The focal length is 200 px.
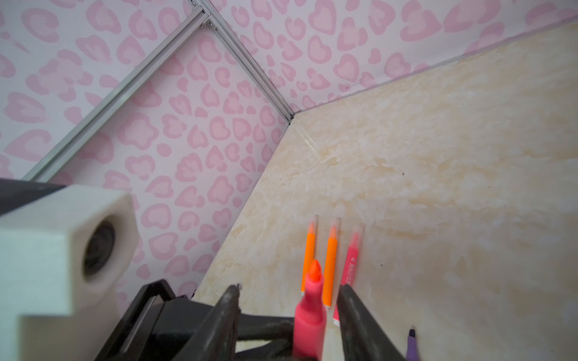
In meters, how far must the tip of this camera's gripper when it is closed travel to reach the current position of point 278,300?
0.299

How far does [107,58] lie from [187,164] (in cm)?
28.8

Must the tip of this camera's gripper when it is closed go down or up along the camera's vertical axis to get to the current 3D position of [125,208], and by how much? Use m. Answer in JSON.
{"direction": "up", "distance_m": 0.041}

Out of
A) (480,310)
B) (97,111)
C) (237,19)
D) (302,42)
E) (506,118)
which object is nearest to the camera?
(480,310)

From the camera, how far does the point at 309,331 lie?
0.089 metres

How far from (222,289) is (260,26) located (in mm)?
661

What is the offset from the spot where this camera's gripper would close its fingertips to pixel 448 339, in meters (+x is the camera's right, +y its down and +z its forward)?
(0.162, 0.098, 0.107)

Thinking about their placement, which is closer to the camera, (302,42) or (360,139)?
(360,139)

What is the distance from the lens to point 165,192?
0.565 m

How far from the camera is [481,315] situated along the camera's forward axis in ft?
0.644

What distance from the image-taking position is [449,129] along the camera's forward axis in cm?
32.3

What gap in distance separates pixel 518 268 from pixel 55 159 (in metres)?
0.740

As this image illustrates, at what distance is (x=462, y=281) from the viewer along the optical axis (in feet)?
0.715

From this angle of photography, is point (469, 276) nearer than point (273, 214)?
Yes

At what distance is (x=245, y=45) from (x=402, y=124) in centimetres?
54.1

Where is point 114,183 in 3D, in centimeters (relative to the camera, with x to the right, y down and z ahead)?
(-42.3, 0.5, 49.6)

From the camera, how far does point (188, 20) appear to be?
556 mm

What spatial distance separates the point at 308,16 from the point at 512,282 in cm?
58.1

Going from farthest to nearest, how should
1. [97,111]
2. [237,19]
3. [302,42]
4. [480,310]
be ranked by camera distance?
1. [237,19]
2. [302,42]
3. [97,111]
4. [480,310]

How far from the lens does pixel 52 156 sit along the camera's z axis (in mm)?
404

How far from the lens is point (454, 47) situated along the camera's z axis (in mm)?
407

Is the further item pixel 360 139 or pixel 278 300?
pixel 360 139

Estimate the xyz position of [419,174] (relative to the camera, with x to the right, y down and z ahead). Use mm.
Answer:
(206, -11, 315)

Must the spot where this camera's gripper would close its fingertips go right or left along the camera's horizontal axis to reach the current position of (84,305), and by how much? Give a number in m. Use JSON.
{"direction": "left", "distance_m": 0.062}

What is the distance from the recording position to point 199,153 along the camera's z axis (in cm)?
61.9

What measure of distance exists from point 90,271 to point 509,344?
302 millimetres

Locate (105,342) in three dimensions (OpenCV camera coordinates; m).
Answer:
(-0.091, 0.076, 0.101)
